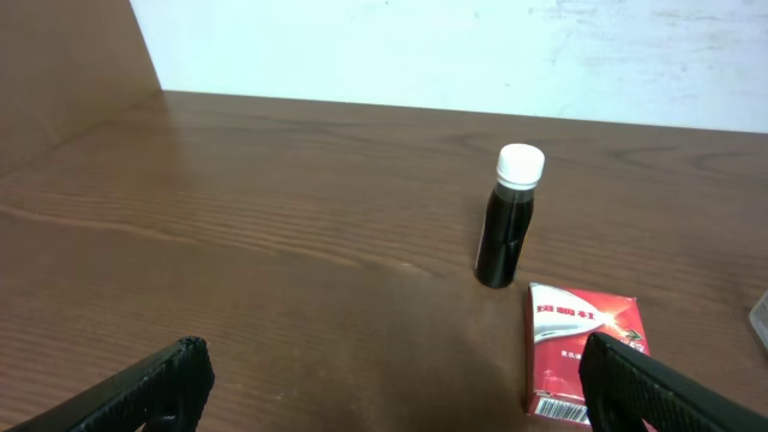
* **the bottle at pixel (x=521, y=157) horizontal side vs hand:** Right.
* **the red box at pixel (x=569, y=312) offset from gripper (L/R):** Right: 121 millimetres.
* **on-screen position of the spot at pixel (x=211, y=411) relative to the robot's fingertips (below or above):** Below.
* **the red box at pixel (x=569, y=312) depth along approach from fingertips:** 133 millimetres.
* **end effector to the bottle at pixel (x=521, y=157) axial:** 173 millimetres.
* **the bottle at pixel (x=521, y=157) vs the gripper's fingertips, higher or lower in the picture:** Higher.
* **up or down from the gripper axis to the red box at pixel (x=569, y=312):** Down.
